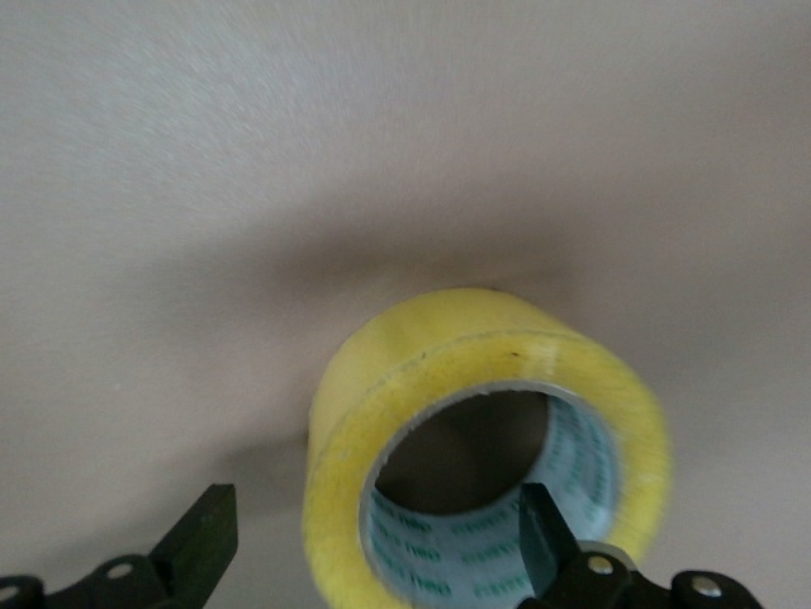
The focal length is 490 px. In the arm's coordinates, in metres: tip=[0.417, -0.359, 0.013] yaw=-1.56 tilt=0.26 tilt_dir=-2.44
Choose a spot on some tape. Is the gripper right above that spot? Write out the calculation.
Tape: at (482, 355)
Where the gripper would land: (378, 495)
Error right in the picture ~ 0.027 m
Error up in the picture ~ 0.059 m
Picture right, in the arm's axes = (cos(yaw), sin(yaw)) = (cos(-1.56), sin(-1.56)) = (0.011, -1.000)
Picture up, in the arm's axes = (-sin(yaw), cos(yaw)) = (1.000, 0.011)
Move = error right * picture right + error up * picture up = 0.027 * (0.011, -1.000) + 0.059 * (1.000, 0.011) = (0.059, -0.026) m
Target = tip + move = (0.417, -0.359) + (0.059, -0.026) = (0.476, -0.385) m
Distance to move = sqrt(0.059**2 + (-0.026)**2) = 0.064 m
Lined up (within 0.02 m)? 0.064 >= 0.02, so no
